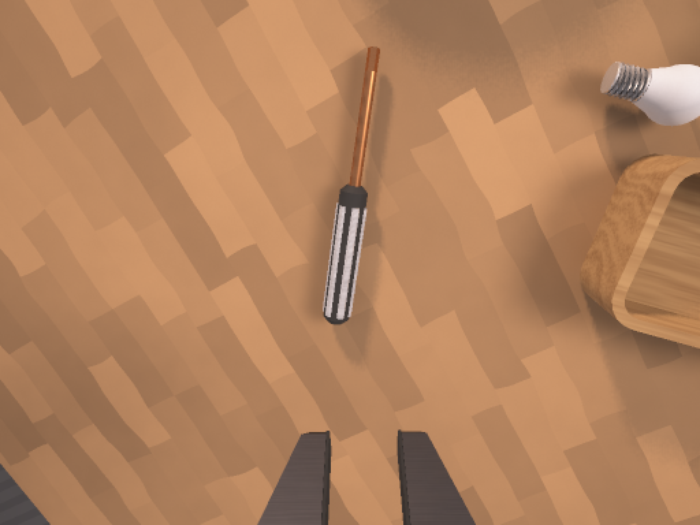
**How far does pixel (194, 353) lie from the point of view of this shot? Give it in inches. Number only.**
10.5

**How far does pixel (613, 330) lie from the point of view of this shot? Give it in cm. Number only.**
24.1

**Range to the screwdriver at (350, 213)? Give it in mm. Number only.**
222

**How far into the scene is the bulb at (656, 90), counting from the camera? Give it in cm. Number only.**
19.0

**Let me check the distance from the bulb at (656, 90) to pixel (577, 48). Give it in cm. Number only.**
3.9

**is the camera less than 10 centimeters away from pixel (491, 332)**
nope

